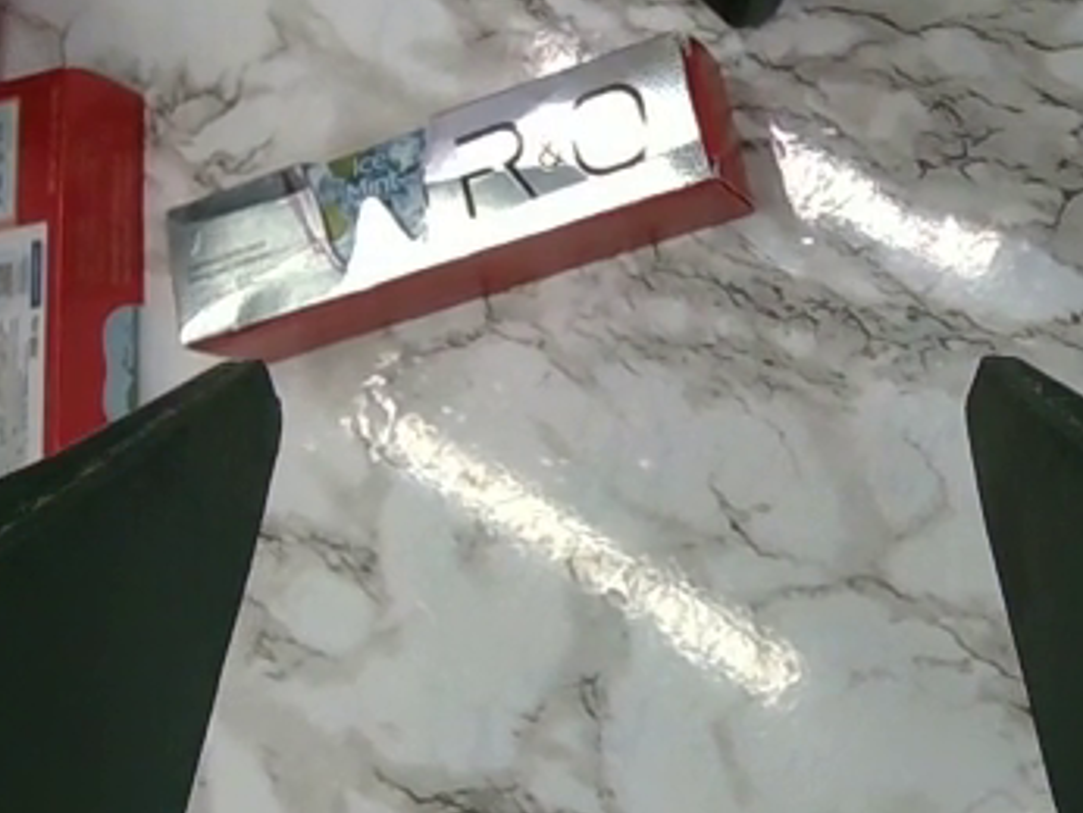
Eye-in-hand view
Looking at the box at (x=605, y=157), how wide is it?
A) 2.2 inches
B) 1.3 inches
A) 2.2 inches

